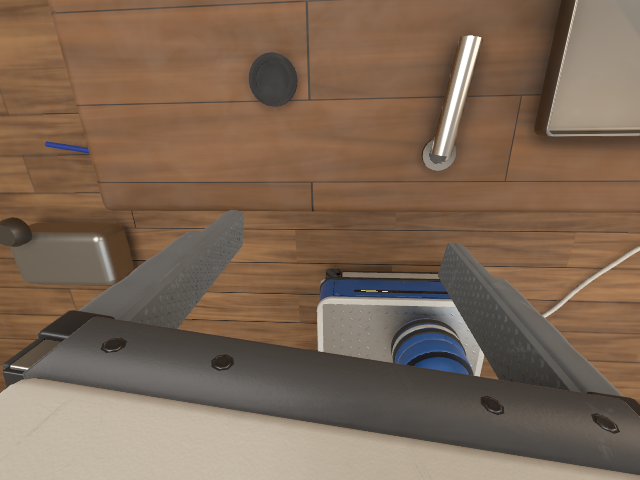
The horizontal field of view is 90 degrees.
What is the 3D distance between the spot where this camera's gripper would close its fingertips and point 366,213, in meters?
0.979

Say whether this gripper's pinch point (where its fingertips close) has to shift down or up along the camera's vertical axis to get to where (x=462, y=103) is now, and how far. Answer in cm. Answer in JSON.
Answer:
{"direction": "up", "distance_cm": 13.9}

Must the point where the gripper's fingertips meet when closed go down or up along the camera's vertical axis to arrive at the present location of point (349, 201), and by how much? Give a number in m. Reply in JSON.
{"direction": "up", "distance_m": 0.049}

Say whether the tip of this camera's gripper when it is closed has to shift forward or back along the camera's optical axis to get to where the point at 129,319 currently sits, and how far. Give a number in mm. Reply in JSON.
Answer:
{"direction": "back", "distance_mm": 112}

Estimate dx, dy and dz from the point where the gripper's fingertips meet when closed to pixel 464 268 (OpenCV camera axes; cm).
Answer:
(6.3, 1.3, -3.5)

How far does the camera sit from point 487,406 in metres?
0.068

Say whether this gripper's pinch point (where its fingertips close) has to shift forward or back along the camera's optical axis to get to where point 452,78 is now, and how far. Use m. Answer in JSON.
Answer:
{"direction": "forward", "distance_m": 0.112}

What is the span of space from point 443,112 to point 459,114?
0.62 inches

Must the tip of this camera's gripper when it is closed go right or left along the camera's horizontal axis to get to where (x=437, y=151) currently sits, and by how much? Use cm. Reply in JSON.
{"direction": "right", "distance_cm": 11.0}

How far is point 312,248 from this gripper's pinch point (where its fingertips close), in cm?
103.0

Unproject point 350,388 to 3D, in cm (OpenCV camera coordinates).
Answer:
(0.6, 3.1, 6.8)

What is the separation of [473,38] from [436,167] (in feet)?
0.406

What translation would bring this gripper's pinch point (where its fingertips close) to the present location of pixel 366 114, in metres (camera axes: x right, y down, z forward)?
(0.037, -0.140, 0.146)

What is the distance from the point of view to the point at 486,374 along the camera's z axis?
4.566 feet

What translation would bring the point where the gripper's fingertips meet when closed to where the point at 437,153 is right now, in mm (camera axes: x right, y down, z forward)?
(110, -95, 135)

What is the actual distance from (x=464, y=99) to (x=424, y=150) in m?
0.061

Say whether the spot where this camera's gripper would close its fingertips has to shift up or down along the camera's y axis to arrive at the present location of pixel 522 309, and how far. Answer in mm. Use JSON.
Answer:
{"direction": "down", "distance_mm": 26}

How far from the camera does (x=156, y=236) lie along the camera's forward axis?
4.165 feet

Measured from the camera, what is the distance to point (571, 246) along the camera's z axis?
1155mm

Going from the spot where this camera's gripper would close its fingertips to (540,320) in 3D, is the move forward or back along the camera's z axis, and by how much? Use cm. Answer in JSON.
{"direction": "back", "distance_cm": 8.2}
